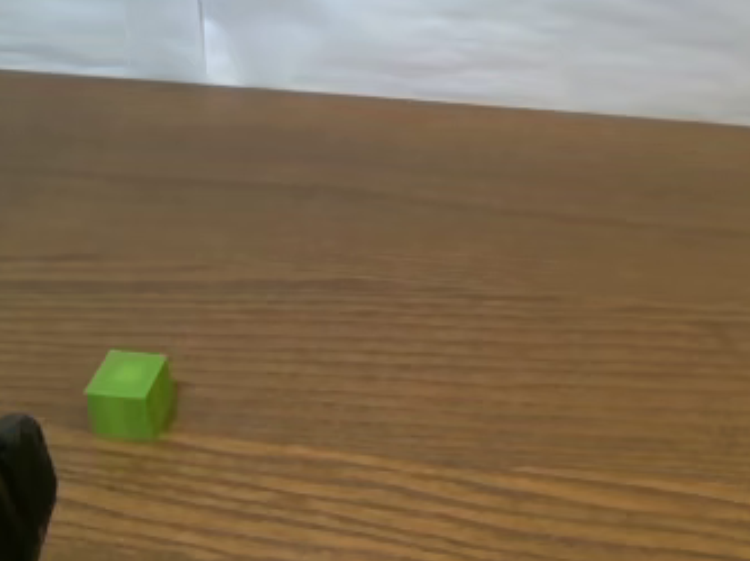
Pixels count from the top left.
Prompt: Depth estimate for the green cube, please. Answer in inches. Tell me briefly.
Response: From the lens, the green cube is about 11.9 inches away.

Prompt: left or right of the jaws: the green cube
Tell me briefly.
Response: The green cube is positioned to the gripper's left.

